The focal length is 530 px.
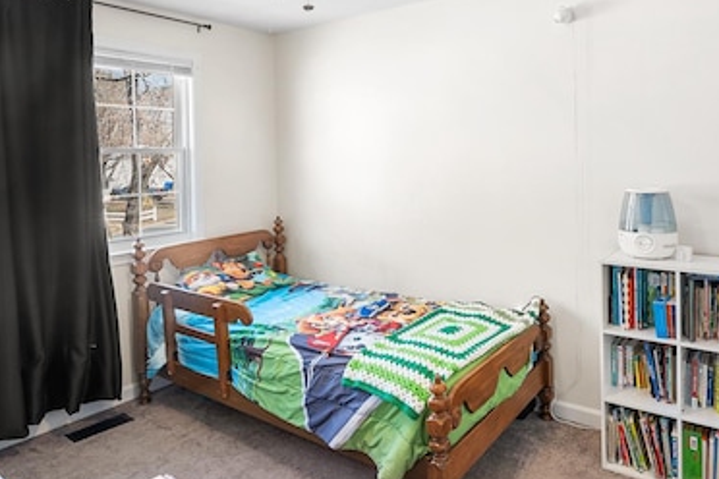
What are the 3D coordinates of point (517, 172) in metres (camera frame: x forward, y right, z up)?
(2.85, 0.89, 0.38)

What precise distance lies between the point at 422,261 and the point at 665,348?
4.91 feet

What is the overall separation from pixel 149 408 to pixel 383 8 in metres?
2.78

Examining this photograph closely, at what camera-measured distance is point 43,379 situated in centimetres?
300

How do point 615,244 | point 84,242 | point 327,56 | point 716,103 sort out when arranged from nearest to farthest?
point 716,103 → point 615,244 → point 84,242 → point 327,56

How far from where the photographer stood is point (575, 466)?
246 cm

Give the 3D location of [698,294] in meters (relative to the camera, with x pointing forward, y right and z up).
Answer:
(2.13, 1.45, -0.23)

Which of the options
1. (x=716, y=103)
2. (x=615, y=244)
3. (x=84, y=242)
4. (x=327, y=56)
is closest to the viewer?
(x=716, y=103)

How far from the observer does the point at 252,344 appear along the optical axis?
2763 millimetres

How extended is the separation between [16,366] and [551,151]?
2867 millimetres

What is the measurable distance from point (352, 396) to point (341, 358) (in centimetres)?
20

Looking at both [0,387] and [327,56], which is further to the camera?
[327,56]

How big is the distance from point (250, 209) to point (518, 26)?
7.58 ft

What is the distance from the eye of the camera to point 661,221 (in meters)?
2.21

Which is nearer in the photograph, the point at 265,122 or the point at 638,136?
the point at 638,136

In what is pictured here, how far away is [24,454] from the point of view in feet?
9.64

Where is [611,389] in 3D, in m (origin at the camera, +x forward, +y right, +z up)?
(2.40, 1.17, -0.68)

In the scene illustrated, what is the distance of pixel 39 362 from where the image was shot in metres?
2.97

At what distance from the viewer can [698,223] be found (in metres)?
2.31

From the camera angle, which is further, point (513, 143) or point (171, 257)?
point (171, 257)

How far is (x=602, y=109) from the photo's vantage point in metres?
2.50

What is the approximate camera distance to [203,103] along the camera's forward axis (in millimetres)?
3628

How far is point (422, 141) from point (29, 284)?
2197 mm
